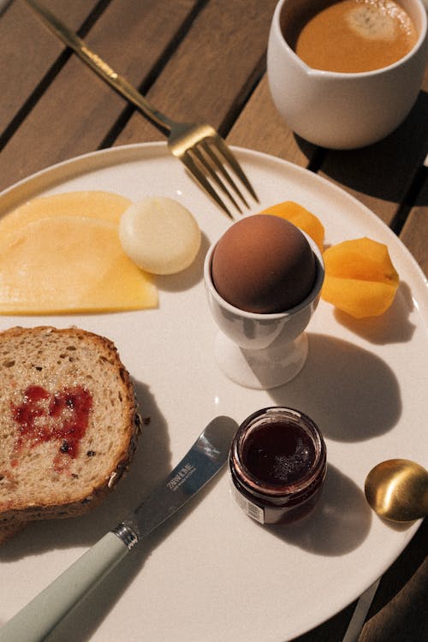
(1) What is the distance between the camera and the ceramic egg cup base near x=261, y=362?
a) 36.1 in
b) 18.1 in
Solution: b)
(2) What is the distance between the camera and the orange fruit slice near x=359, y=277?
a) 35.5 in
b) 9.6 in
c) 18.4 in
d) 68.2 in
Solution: c)
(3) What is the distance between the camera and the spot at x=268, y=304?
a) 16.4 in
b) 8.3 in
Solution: a)
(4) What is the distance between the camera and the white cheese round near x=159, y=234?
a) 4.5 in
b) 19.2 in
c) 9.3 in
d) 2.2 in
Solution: b)
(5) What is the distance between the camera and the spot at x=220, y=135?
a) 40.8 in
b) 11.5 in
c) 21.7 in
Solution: c)
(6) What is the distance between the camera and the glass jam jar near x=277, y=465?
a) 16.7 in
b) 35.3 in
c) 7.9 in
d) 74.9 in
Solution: a)
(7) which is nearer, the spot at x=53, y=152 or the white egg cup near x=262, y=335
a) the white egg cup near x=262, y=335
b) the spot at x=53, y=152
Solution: a)
